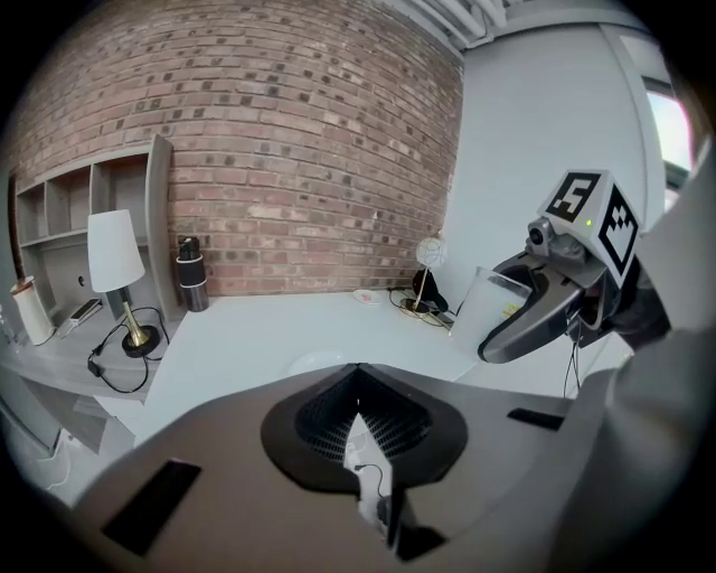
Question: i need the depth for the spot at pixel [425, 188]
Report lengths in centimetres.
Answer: 82 centimetres.

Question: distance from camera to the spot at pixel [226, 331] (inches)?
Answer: 17 inches.

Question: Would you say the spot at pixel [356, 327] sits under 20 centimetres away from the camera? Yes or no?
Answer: No.

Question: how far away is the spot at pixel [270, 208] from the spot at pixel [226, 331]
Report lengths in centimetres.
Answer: 44 centimetres.

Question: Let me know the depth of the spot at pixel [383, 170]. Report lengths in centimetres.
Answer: 67 centimetres.

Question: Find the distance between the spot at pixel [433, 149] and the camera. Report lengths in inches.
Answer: 29 inches.

